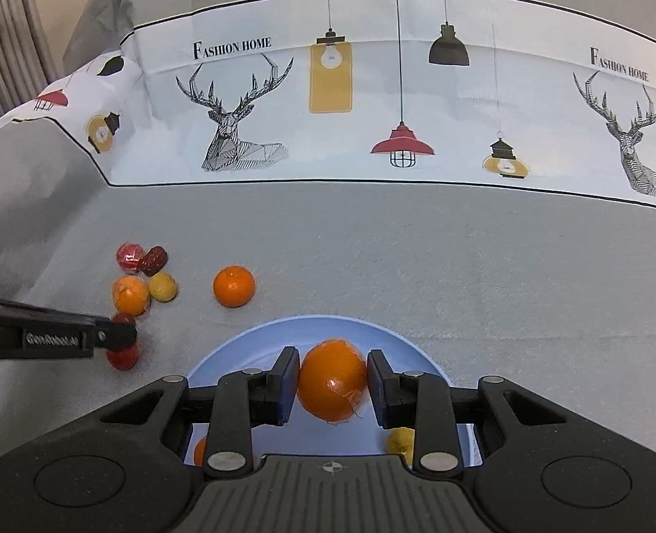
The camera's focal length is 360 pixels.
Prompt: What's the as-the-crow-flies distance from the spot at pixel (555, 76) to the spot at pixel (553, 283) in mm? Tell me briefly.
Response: 334 millimeters or so.

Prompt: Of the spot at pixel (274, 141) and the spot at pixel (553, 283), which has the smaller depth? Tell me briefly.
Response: Closer: the spot at pixel (553, 283)

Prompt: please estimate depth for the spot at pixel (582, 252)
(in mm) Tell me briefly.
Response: The depth is 310 millimeters.

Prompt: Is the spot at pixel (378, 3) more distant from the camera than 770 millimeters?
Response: No.

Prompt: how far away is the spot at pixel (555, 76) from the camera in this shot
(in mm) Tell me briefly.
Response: Estimated at 395 millimeters.

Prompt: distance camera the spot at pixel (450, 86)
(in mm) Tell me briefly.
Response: I'd estimate 432 millimeters.

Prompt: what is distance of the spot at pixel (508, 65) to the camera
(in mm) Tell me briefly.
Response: It's 406 millimeters away.

